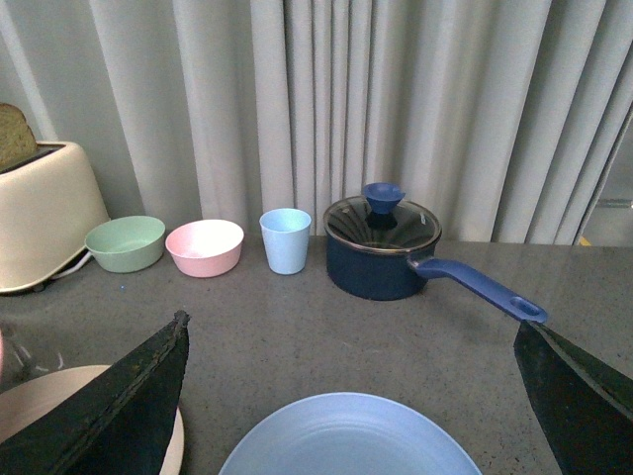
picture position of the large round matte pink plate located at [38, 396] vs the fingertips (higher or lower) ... lower
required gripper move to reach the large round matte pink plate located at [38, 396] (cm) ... left: 28.2, down: 25.2, forward: 17.8
